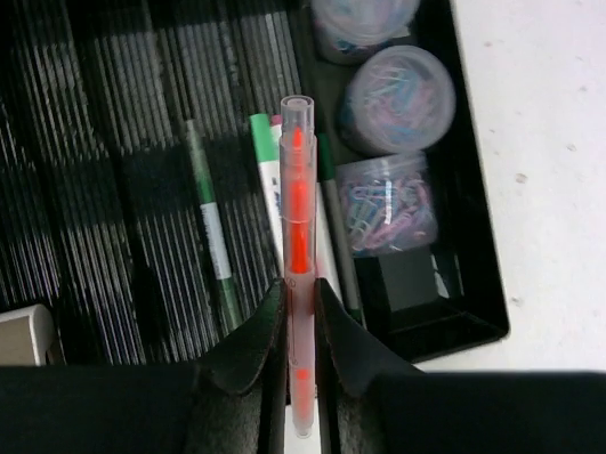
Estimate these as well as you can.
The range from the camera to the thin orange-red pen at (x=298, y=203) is 12.4 cm.
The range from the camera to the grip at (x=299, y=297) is 13.6 cm.
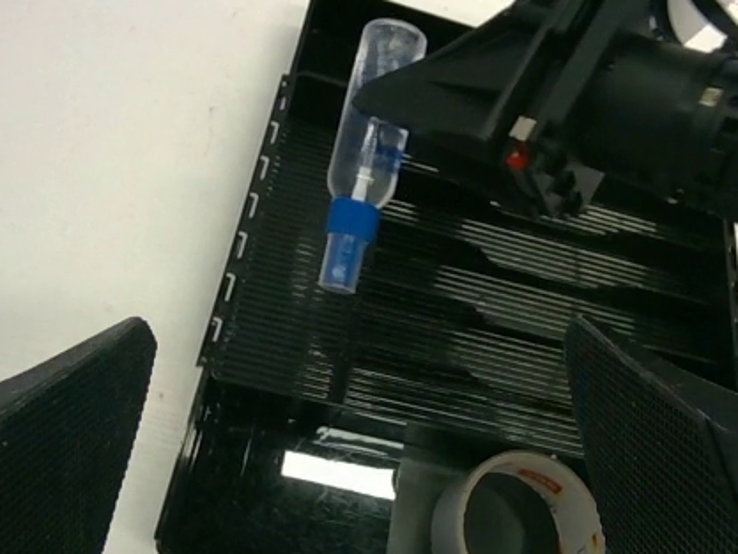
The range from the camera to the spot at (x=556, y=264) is 48.0 cm.
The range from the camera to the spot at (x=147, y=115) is 46.9 cm.
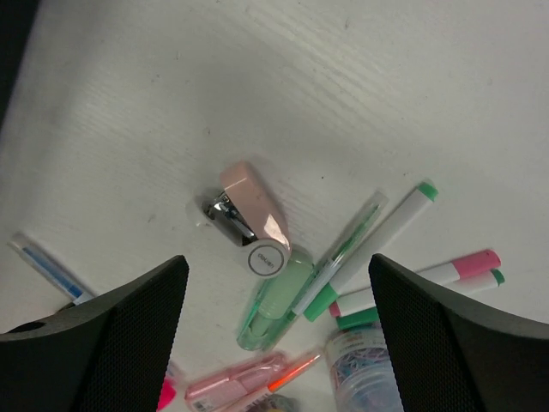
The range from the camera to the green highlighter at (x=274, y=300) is 22.7 cm.
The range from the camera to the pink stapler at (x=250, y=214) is 18.8 cm.
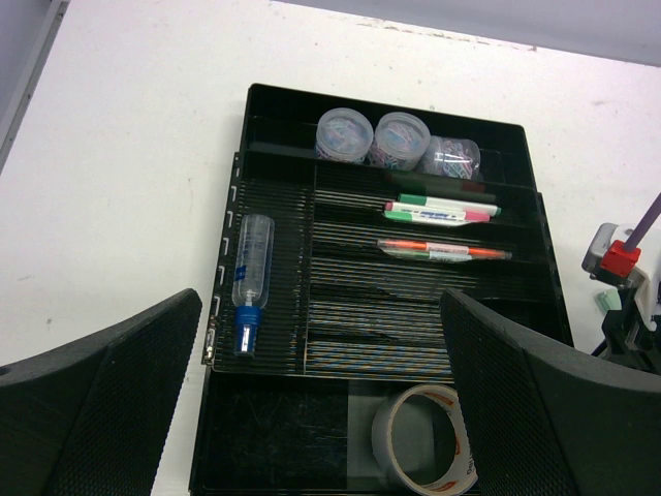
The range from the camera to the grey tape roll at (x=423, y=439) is 36.0 cm.
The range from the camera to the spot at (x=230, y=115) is 46.8 cm.
